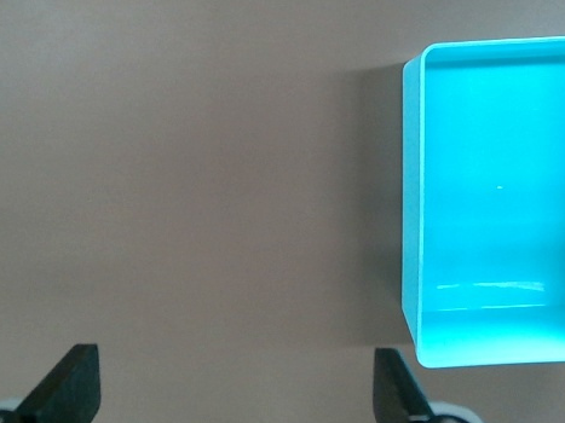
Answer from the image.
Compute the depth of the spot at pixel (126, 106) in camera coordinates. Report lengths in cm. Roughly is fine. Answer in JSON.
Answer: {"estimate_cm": 52}
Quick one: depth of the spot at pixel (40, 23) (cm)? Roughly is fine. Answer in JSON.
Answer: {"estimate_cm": 49}
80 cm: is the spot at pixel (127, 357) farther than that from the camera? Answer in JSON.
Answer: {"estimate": false}
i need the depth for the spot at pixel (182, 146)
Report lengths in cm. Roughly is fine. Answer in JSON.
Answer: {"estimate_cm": 53}
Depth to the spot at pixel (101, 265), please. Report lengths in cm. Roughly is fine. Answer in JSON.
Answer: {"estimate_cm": 57}
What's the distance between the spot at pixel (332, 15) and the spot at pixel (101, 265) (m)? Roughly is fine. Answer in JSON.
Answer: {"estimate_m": 0.40}
